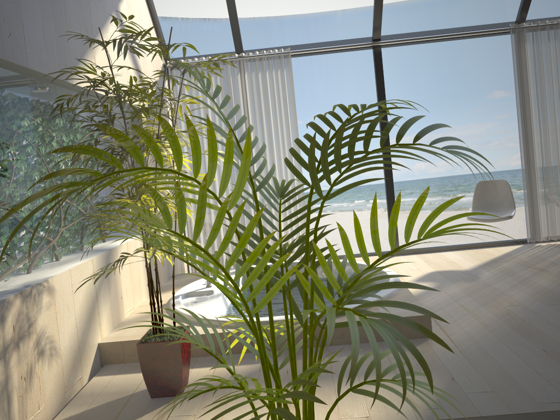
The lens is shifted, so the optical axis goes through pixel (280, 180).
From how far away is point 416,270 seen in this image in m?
4.10

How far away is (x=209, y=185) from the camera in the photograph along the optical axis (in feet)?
3.32

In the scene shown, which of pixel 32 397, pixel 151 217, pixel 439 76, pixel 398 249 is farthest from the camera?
pixel 439 76

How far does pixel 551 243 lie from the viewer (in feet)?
15.2

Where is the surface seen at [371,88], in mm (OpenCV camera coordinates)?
(2805, -2837, 14825)

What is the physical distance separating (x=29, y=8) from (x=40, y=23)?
100 mm

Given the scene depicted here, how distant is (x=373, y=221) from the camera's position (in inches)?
38.5

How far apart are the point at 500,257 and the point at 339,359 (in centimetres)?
245

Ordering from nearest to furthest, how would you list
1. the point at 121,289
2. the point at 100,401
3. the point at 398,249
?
the point at 398,249
the point at 100,401
the point at 121,289

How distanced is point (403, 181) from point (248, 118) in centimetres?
1098

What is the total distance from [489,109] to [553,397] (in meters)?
13.6

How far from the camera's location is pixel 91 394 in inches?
91.3

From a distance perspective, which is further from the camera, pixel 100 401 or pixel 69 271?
pixel 69 271

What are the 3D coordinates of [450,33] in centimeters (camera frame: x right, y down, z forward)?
(164, -142, 466)

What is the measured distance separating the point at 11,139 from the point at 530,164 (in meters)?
4.36

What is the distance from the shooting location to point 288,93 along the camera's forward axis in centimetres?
468

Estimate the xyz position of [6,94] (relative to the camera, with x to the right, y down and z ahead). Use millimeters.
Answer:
(-1193, -378, 2110)

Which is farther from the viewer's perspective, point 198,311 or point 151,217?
point 198,311

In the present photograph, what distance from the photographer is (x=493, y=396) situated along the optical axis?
6.34ft

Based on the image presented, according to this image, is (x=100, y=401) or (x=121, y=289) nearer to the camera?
(x=100, y=401)

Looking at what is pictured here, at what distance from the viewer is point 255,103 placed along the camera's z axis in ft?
15.3

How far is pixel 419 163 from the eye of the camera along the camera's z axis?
14.7 metres

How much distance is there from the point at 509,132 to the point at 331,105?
17.1ft
